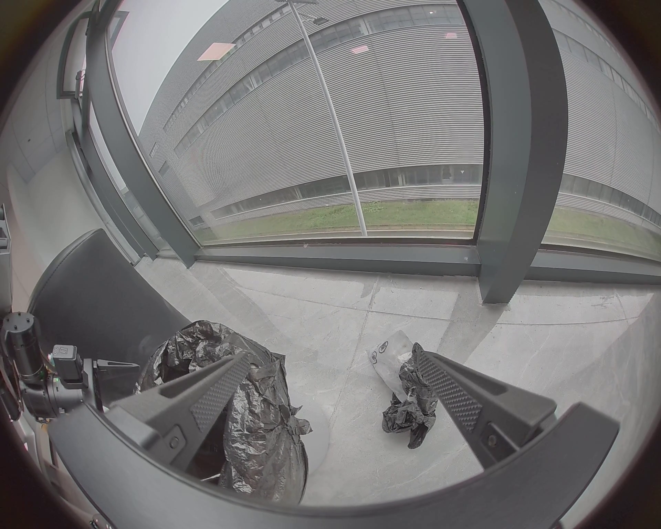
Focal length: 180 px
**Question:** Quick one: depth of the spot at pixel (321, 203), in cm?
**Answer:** ~51.4 cm.

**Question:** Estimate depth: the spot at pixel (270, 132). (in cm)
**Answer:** ~40.8 cm.

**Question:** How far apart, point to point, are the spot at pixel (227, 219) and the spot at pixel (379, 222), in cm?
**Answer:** ~65.6 cm.

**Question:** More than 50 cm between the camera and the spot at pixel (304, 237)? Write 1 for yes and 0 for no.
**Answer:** 1

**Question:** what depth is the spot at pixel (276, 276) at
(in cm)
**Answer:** ~60.9 cm.

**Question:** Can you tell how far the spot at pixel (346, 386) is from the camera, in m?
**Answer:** ~0.301 m.

